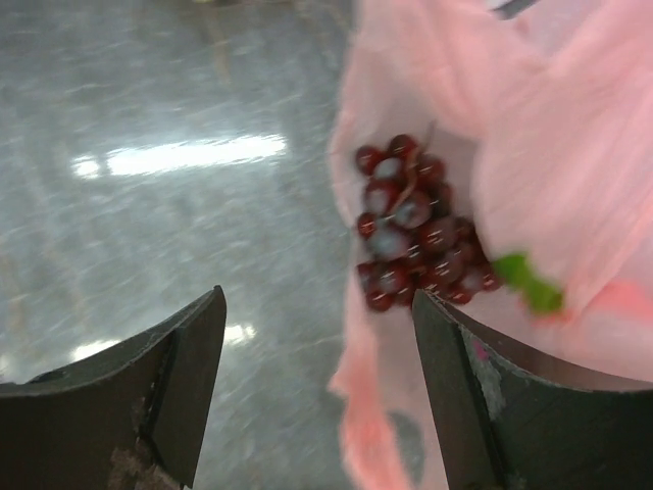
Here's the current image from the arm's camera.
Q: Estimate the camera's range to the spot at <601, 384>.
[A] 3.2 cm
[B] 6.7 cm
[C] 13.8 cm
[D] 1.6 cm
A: B
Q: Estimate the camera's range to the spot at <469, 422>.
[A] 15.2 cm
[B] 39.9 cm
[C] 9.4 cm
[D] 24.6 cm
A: C
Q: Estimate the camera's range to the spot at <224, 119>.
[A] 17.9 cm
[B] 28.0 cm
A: B
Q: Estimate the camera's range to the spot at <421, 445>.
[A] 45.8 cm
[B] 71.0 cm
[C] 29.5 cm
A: C
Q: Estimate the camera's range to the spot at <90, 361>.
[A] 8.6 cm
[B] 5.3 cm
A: A
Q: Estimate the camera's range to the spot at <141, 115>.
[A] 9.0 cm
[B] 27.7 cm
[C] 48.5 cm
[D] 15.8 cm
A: B
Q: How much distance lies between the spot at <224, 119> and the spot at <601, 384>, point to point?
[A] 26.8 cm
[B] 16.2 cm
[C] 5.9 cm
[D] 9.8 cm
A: A
